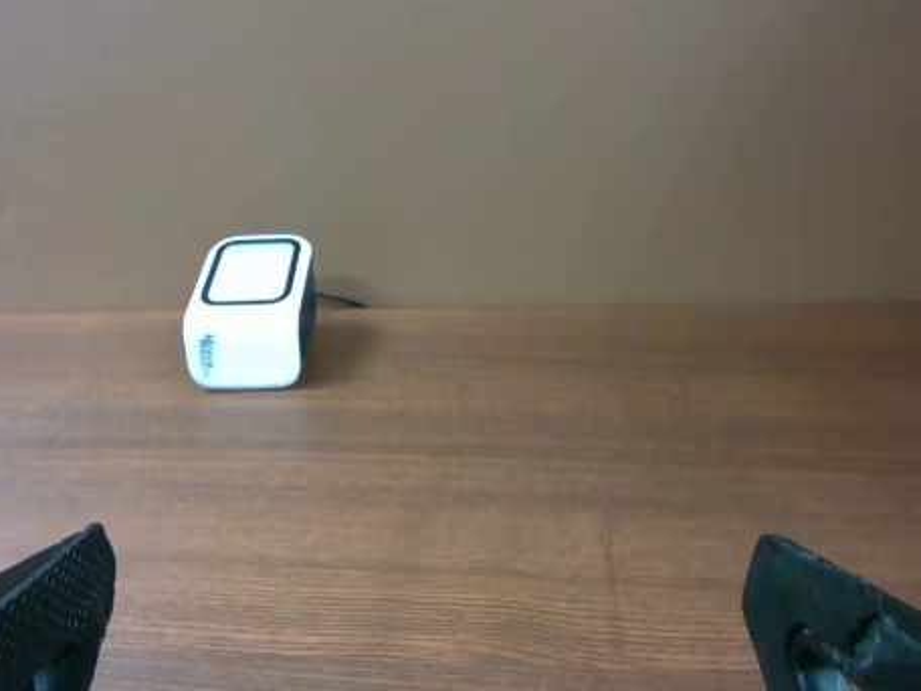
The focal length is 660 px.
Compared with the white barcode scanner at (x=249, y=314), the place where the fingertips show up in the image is lower.
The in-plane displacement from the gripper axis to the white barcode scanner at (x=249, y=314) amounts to 13.9 centimetres left and 12.6 centimetres down.
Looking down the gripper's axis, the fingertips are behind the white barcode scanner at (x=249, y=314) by 38.0 centimetres.
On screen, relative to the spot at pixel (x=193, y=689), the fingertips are higher.
